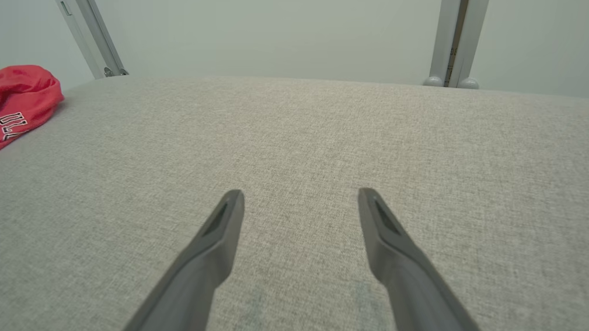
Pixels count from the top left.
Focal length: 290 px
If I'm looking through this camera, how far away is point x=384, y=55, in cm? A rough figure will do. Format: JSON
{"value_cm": 66}
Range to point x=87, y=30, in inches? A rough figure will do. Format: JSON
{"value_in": 33}
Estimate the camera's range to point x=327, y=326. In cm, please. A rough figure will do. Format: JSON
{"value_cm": 12}
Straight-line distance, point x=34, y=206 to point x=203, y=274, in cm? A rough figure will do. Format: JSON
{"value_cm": 22}
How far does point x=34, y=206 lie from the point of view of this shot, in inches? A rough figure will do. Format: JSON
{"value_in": 8}
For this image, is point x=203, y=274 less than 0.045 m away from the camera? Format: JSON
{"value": false}
